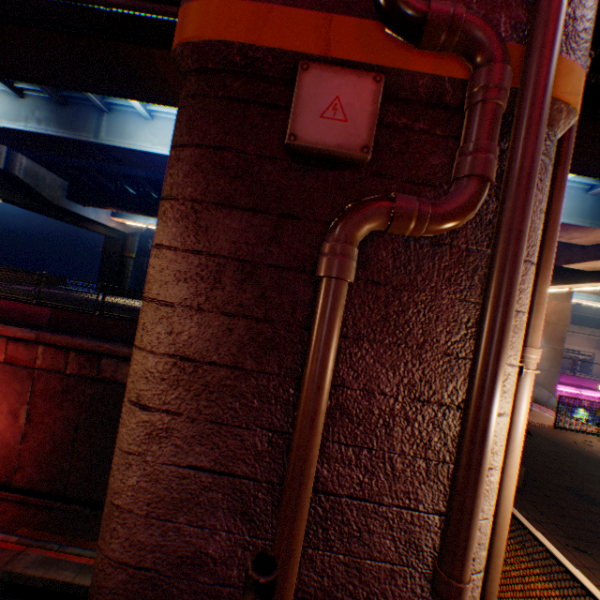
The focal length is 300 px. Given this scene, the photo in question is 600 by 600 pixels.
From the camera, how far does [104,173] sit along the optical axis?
21.1 meters

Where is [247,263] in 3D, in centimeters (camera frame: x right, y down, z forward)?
(-40, -27, 225)

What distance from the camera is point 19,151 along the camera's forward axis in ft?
65.3

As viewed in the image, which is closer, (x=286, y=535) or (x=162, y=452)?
(x=286, y=535)

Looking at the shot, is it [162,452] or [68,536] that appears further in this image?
[68,536]

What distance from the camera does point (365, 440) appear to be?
2223 mm

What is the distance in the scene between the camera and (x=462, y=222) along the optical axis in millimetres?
1975

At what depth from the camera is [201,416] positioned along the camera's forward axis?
2.24 meters

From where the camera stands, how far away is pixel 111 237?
108 feet

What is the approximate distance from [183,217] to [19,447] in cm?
1478

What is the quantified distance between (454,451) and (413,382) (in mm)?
589

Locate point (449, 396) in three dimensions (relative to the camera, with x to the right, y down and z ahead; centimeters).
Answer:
(111, 71, 222)

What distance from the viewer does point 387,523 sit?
2.21 m

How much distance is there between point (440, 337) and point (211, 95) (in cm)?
251

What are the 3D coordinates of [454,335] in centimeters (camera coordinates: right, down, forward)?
(114, 26, 222)

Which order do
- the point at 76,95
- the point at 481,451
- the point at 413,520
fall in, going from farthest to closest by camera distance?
1. the point at 76,95
2. the point at 413,520
3. the point at 481,451

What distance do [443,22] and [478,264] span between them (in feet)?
5.25

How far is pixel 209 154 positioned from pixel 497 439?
120 inches

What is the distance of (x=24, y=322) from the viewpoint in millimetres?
11625

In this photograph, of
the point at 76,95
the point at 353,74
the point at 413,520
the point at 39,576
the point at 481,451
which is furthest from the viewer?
the point at 76,95

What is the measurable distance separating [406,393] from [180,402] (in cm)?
169

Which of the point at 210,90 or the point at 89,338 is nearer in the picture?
the point at 210,90

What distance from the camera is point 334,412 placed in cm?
223
